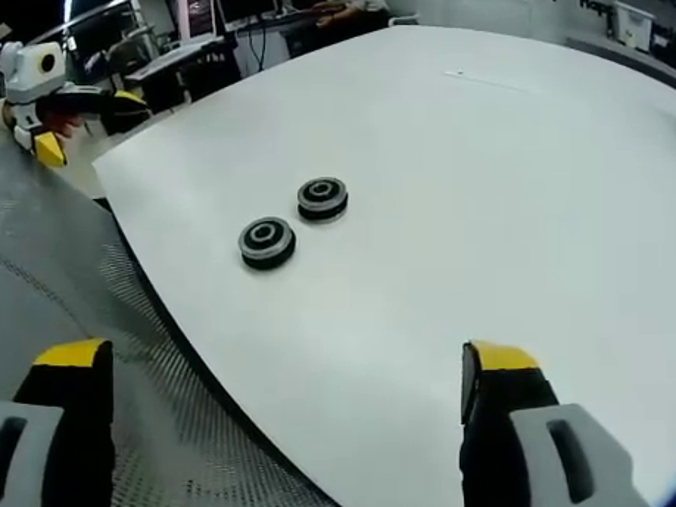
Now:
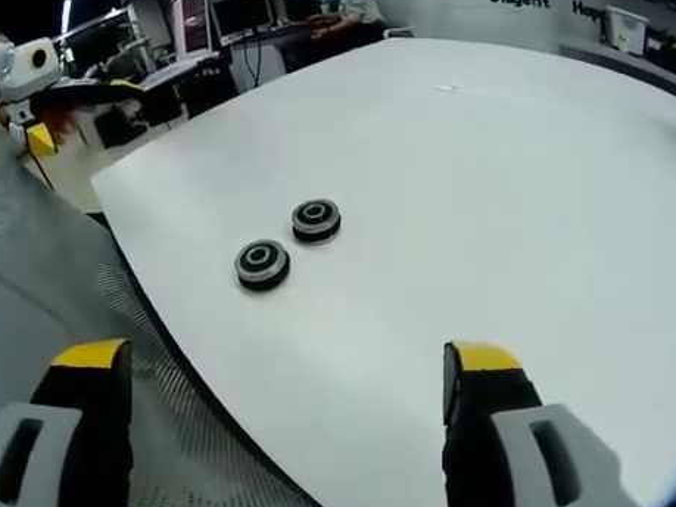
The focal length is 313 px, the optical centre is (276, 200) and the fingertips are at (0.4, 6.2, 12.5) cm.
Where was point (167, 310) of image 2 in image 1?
[168, 291]
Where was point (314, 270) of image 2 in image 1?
[320, 249]
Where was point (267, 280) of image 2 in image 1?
[272, 258]
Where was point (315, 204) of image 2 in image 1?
[322, 182]
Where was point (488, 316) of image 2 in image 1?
[495, 305]
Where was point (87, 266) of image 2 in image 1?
[89, 250]
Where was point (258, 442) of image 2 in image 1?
[263, 430]
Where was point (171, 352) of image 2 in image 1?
[172, 336]
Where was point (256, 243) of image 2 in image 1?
[261, 221]
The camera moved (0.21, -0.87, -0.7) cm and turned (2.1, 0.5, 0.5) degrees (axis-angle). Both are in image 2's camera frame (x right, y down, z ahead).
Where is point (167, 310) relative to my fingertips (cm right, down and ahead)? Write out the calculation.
Same point in image 1: (168, 291)
Lens distortion: too large to triangulate
Estimated depth ~ 24.6 cm
Right of the camera ~ -9.4 cm
Down from the camera ~ 9.4 cm
From the fingertips = (right, down, depth) - fingertips = (-9.4, 9.4, 24.6) - (0.4, 6.2, 12.5) = (-9.8, 3.2, 12.1) cm
Between the fingers? no
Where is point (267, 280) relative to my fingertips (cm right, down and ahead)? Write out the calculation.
Same point in image 1: (272, 258)
Lens distortion: small
Without the rotation = (272, 258) rotated by (-2.1, -0.5, -0.5) degrees = (270, 270)
Disparity in y = 270 - 280 = -10 px
Pixels from centre = 270 - 200 = 70 px
Depth = (focal length * move down - pixels from centre * move ahead) / disparity = (313 * (-0.87) - 70 * (-0.7)) / (-10) = (-272.31 - (-49)) / (-10) = -223.31 / (-10) = 22.3 cm
Right of the camera = (x - centre x) * depth / focal length = (267 - 276) * 22.3 / 313 = -0.6 cm
Down from the camera = (y - centre y) * depth / focal length = (280 - 200) * 22.3 / 313 = 5.7 cm
From the fingertips = (right, down, depth) - fingertips = (-0.6, 5.7, 22.3) - (0.4, 6.2, 12.5) = (-1.0, -0.5, 9.8) cm
Between the fingers? no
